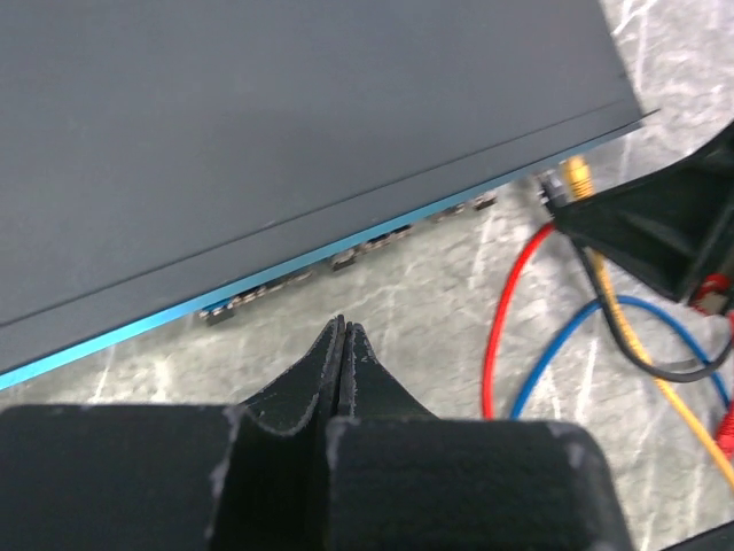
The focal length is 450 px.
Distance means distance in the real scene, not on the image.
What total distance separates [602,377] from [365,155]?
23.1cm

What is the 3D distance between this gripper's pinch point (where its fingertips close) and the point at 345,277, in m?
0.100

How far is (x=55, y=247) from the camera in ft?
0.534

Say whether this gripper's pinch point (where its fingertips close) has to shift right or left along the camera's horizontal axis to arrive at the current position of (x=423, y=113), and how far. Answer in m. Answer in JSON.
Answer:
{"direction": "right", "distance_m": 0.035}

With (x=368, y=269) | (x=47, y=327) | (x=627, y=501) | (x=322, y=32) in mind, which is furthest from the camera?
(x=627, y=501)

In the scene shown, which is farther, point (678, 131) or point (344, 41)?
point (678, 131)

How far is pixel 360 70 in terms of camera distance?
21.4 cm

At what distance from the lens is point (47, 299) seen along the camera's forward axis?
16.1 centimetres

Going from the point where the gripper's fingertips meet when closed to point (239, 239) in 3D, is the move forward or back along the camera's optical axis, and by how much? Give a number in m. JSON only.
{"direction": "forward", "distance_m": 0.039}

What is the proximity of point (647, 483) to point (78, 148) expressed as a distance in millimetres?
396

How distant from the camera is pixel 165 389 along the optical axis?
0.210 meters

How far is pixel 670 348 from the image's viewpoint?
338 millimetres

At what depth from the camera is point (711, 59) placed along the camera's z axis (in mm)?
391

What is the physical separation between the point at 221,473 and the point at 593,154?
1.179ft

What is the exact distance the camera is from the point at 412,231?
265 millimetres

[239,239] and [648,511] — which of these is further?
[648,511]

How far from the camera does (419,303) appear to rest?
263 millimetres

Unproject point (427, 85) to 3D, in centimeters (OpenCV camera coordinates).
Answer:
(3.1, -9.8, 22.7)

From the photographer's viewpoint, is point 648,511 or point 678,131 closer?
point 648,511

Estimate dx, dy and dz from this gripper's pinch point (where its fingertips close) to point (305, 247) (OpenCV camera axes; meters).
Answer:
(-0.020, -0.031, 0.047)

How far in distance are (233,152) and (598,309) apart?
26.5cm

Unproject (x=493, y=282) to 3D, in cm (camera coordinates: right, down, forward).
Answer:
(8.1, 0.3, 28.4)

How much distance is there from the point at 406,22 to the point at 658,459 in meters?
0.340

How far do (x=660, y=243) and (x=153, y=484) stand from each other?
249mm

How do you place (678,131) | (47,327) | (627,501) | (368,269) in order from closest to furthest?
(47,327)
(368,269)
(627,501)
(678,131)

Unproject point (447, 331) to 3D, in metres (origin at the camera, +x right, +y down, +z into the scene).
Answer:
(0.049, 0.031, 0.268)

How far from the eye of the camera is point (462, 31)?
0.784 feet
